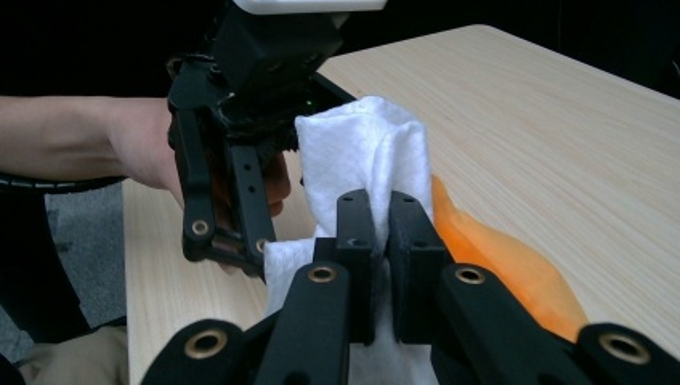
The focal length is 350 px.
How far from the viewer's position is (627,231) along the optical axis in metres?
0.27

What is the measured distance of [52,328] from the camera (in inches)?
16.40

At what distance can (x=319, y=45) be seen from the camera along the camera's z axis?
130 millimetres

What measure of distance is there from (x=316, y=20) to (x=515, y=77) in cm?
42.0

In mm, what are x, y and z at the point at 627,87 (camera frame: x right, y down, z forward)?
(360, -132, 430)

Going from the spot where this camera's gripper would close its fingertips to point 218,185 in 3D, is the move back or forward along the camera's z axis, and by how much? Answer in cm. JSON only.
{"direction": "forward", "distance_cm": 3.7}

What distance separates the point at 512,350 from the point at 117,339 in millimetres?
363

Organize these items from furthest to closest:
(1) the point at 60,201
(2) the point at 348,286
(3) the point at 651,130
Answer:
1. (1) the point at 60,201
2. (3) the point at 651,130
3. (2) the point at 348,286

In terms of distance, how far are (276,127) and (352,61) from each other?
403 millimetres

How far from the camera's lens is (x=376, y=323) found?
8.4cm

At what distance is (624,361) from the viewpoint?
5.0 cm

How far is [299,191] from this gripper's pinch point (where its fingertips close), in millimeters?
212

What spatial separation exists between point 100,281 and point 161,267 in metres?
1.02

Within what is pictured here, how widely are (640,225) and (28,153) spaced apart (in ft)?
1.46

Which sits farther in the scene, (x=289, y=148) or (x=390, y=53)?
(x=390, y=53)

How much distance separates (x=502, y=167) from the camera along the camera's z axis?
1.083 ft

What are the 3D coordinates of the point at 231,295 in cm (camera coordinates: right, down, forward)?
(-7.5, 7.2, 24.4)

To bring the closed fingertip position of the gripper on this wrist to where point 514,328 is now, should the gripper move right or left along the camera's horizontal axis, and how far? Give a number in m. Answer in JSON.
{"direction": "right", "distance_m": 0.019}

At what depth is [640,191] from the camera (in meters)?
0.30

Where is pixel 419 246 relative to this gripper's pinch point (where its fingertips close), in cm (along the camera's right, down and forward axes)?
(0.8, 0.3, -3.8)

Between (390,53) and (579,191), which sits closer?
(579,191)

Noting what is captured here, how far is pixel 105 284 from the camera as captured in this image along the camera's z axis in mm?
1054

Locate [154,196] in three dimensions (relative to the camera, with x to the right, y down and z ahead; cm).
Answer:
(-17.1, 0.3, 32.3)

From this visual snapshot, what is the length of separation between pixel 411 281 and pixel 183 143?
0.10 meters

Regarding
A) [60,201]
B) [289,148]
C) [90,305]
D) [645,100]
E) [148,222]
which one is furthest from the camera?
[60,201]

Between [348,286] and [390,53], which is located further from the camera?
[390,53]

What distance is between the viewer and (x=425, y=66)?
0.50 m
